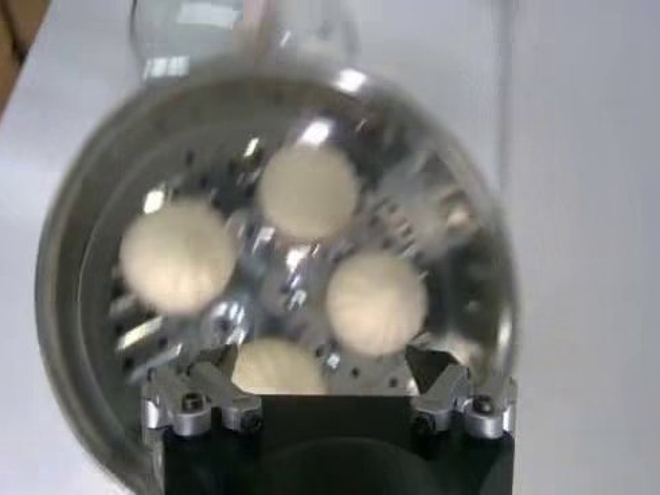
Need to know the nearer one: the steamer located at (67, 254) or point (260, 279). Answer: The steamer located at (67, 254) is nearer.
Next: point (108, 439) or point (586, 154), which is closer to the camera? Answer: Point (108, 439) sits closer.
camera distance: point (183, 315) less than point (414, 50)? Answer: Yes
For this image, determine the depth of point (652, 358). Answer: It's about 0.602 m away.
